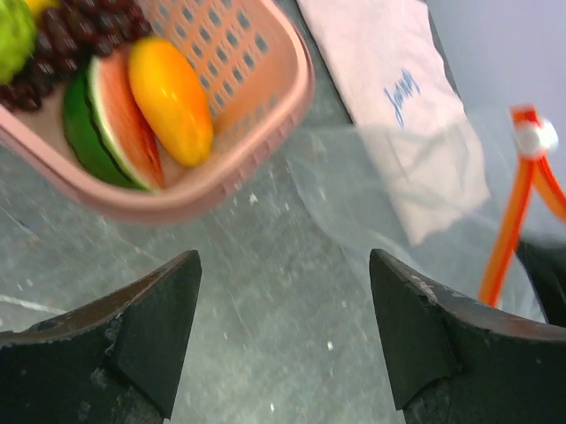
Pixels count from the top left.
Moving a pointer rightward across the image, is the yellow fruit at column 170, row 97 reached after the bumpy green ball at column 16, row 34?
yes
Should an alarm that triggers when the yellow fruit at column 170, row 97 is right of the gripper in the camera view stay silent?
yes
